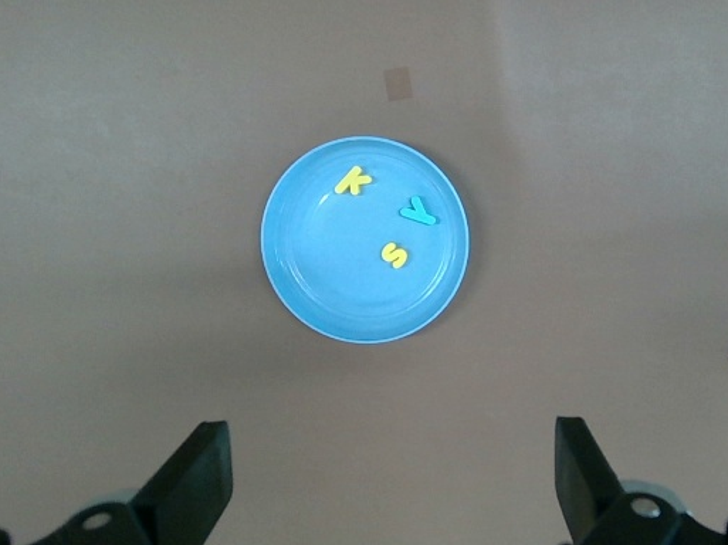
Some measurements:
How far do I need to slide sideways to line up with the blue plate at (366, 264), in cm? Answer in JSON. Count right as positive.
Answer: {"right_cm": -5.3}
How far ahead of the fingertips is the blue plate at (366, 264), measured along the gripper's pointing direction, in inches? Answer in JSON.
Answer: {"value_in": 14.8}
